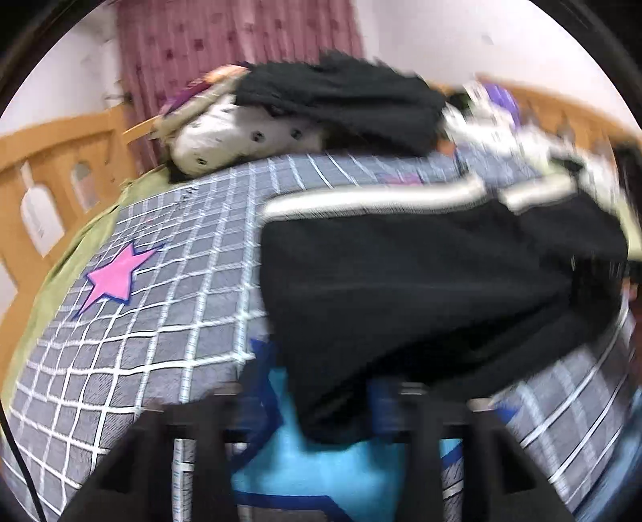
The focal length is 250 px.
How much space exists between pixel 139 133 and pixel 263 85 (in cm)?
69.9

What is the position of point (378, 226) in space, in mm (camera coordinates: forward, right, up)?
(214, 55, 46)

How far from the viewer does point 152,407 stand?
6.3 cm

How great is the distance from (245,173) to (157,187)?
1.373ft

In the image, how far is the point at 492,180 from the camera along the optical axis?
1.258 ft

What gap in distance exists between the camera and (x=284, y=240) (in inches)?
8.20

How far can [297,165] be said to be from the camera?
1.577 feet

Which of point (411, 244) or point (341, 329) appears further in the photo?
point (411, 244)

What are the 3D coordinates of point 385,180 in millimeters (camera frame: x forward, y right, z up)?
(384, 116, 166)

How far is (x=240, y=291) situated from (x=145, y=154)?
218.9 centimetres

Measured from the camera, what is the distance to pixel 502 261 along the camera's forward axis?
0.561 ft

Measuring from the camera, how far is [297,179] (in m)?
0.43

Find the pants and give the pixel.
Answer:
(421, 281)

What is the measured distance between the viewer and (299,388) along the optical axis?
105mm

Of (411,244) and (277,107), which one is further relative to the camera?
(277,107)

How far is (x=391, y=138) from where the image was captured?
0.43 meters

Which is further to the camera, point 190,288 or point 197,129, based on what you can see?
point 197,129

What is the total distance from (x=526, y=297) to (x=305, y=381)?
6.47 inches
